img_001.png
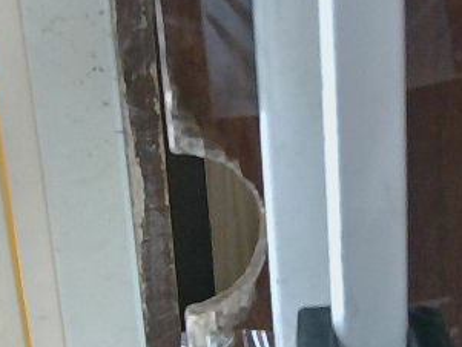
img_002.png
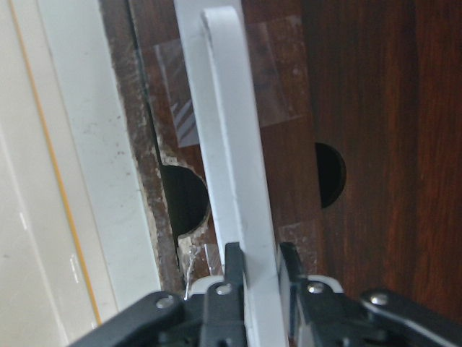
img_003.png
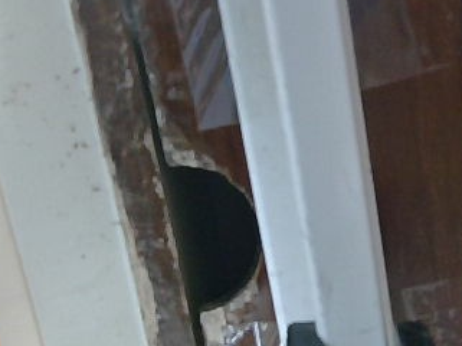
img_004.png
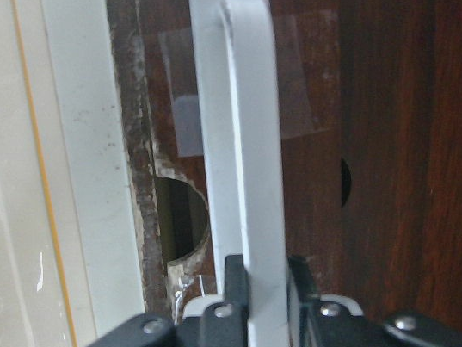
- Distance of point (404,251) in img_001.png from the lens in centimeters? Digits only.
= 13.5
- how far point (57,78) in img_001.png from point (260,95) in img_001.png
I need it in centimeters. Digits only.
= 10.5
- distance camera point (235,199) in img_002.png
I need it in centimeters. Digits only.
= 13.8
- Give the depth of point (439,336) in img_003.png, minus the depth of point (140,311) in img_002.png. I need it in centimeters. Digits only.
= 7.6
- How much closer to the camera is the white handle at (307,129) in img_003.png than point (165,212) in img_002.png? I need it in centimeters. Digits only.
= 4.8
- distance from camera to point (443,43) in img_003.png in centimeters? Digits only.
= 15.9
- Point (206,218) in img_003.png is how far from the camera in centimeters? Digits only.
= 17.0
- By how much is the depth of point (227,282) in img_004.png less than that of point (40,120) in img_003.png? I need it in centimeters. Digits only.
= 4.2
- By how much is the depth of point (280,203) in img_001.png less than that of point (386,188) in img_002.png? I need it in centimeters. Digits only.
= 3.4
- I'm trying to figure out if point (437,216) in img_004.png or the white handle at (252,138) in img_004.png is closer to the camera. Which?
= white handle at (252,138) in img_004.png
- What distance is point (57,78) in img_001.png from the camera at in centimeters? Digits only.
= 24.0
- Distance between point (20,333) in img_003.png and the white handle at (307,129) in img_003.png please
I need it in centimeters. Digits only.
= 10.1
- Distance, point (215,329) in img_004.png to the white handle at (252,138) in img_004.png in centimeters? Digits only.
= 5.8
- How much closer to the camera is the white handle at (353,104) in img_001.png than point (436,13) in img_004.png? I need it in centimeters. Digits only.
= 6.8
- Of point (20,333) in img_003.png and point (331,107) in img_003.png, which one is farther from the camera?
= point (20,333) in img_003.png
